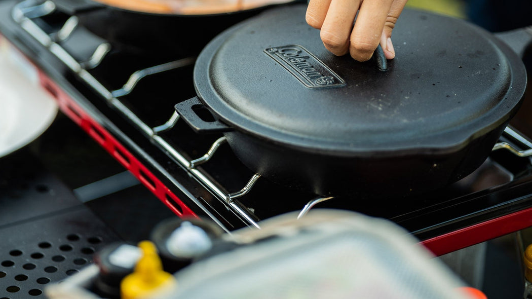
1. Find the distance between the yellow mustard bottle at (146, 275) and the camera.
about 60.4 cm
